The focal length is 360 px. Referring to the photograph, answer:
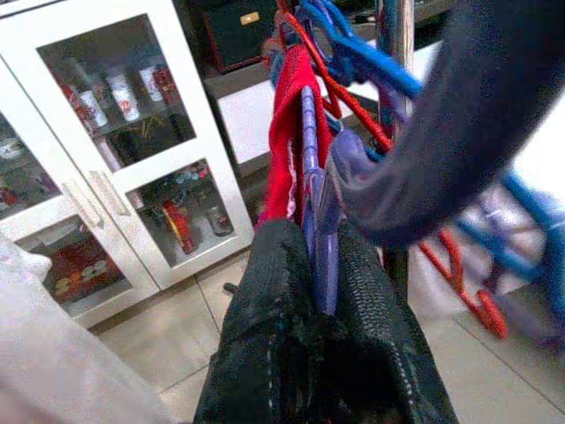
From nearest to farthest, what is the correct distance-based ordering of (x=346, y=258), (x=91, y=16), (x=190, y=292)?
1. (x=346, y=258)
2. (x=91, y=16)
3. (x=190, y=292)

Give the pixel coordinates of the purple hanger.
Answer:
[312,169]

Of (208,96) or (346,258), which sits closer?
(346,258)

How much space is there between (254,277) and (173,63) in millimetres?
883

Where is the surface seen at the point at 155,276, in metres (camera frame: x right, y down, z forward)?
(-0.378, 0.206, 1.062)

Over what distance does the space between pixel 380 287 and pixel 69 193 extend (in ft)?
3.092

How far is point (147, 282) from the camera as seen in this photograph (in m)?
1.059

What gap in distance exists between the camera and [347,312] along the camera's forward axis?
61 mm

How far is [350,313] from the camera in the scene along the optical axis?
61 mm

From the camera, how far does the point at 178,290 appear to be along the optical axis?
1151 mm

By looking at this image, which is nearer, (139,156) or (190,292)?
(139,156)

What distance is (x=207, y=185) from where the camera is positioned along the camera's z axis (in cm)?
105.1

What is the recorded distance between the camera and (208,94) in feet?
3.102

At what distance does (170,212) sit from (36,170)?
338mm

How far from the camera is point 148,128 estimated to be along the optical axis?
904 mm

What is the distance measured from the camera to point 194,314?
3.472 ft

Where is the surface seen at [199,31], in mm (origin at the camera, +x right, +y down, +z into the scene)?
(-219, -459, 931)

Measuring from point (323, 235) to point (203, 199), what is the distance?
3.398ft
